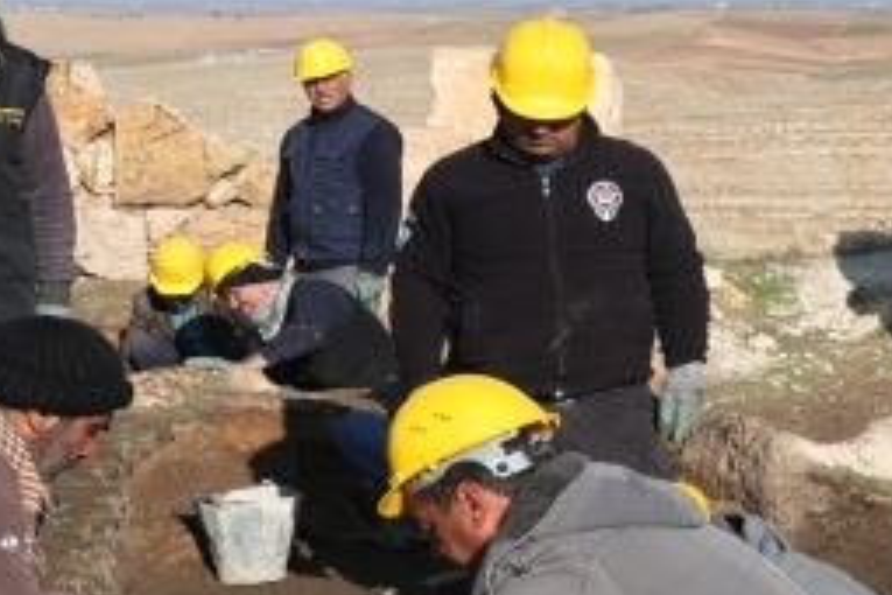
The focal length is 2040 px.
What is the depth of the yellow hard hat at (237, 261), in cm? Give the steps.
Edge pixels: (205, 283), (267, 255)
Real span ≈ 31.1 cm
Span in the image = √((267 − 205)² + (283 − 255)²) = 68 px
Depth = focal length × real span ÷ span in the image = 2040 × 31.1 ÷ 68 = 933.0 cm
